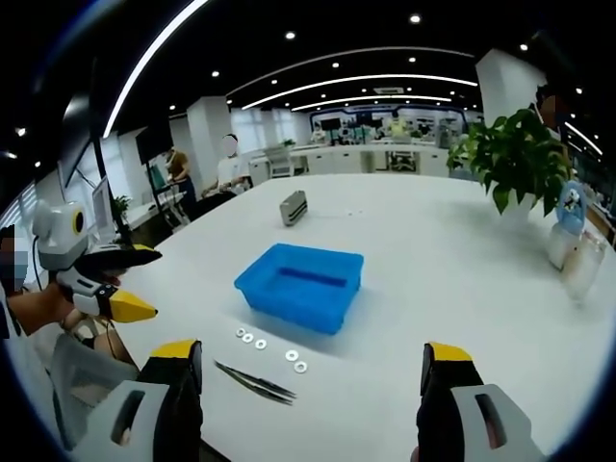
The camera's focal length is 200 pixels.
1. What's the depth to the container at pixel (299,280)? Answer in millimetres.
352 mm from the camera.
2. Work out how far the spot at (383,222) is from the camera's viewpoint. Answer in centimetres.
It's roughly 50.2 cm from the lens.
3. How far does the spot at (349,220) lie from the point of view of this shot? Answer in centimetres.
The camera is 53.8 cm from the spot at (349,220).
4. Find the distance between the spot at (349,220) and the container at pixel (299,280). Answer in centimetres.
Looks like 25.7 cm.
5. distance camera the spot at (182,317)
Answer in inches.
Close to 12.0 in.
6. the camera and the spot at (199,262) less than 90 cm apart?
Yep
